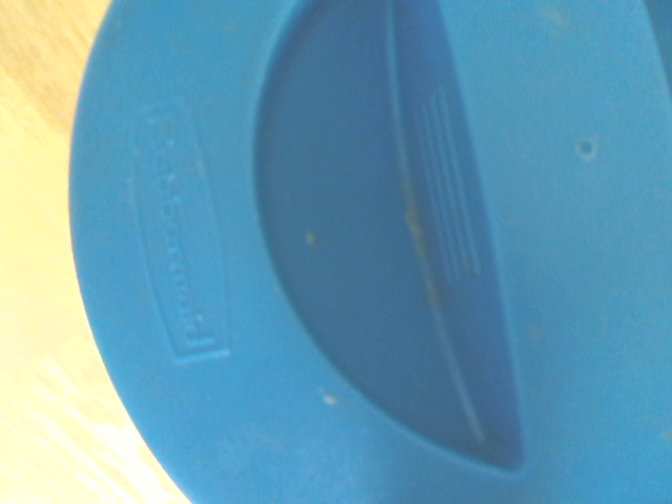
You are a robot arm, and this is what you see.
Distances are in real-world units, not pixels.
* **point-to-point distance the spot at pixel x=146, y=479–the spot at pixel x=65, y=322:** 13.0 cm.
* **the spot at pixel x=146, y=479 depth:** 41.0 cm.
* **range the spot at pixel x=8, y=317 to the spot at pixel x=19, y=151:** 9.3 cm.
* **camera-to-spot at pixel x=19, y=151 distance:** 29.1 cm.
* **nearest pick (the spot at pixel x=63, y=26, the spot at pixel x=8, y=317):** The spot at pixel x=63, y=26.
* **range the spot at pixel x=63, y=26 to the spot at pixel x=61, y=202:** 8.3 cm.
